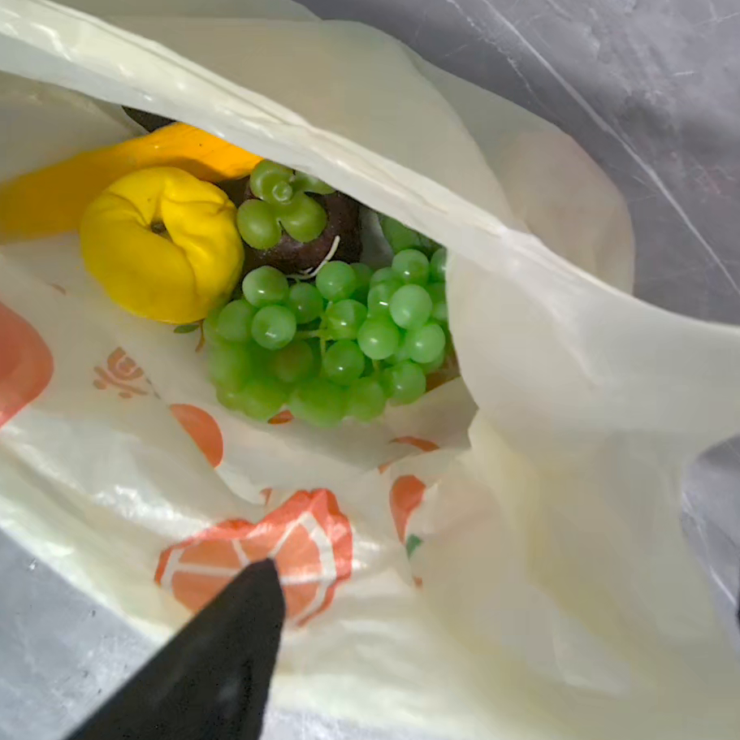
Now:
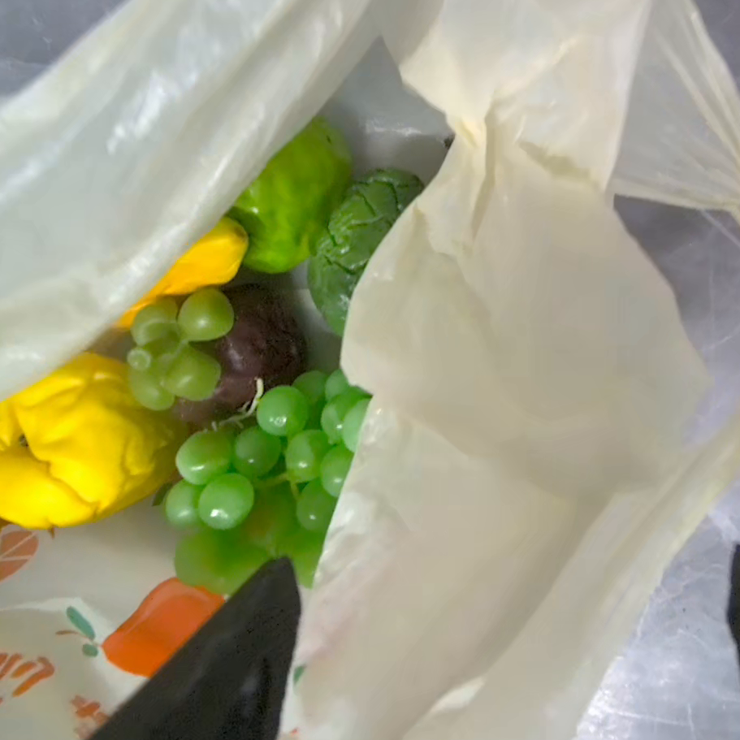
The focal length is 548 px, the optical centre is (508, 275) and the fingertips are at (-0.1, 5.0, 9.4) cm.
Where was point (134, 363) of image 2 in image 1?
[271, 195]
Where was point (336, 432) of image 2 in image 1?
[378, 308]
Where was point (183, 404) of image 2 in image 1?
[279, 247]
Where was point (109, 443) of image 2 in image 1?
[233, 254]
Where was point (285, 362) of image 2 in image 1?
[350, 249]
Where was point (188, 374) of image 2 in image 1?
[305, 215]
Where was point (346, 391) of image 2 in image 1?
[393, 279]
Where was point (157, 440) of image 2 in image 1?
[238, 270]
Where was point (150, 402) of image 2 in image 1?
[251, 238]
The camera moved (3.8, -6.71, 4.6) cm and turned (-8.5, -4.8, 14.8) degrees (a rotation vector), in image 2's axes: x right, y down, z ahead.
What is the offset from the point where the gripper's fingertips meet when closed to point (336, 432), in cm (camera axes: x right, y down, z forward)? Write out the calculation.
In image 1: (378, 308)
Lens distortion: small
Corrected for the turn = (378, 308) rotated by (8.5, 4.8, -14.8) degrees = (428, 253)
Disparity in y = 253 − 432 = -179 px
Pixels from centre = 253 − 275 = -22 px
Depth = (focal length × move down − pixels from centre × move ahead) ÷ disparity = (548 × (-6.71) − (-22) × 4.6) ÷ (-179) = (-3677.08 − (-101.2)) ÷ (-179) = -3575.88 ÷ (-179) = 20.0 cm
Right of the camera ≈ -6.3 cm
Down from the camera ≈ 5.4 cm
Offset = (right, down, depth) − fingertips = (-6.3, 5.4, 20.0) − (-0.1, 5.0, 9.4) = (-6.2, 0.4, 10.6) cm
Between the fingers? no
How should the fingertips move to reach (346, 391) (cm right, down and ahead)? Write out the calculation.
In image 1: (393, 279)
Lens distortion: small
Corrected for the turn = (393, 279) rotated by (8.5, 4.8, -14.8) degrees = (434, 222)
Disparity in y = 222 − 391 = -169 px
Pixels from centre = 222 − 275 = -53 px
Depth = (focal length × move down − pixels from centre × move ahead) ÷ disparity = (548 × (-6.71) − (-53) × 4.6) ÷ (-169) = (-3677.08 − (-243.8)) ÷ (-169) = -3433.28 ÷ (-169) = 20.3 cm
Right of the camera ≈ -6.1 cm
Down from the camera ≈ 4.1 cm
Offset = (right, down, depth) − fingertips = (-6.1, 4.1, 20.3) − (-0.1, 5.0, 9.4) = (-6.0, -0.9, 10.9) cm
Between the fingers? no
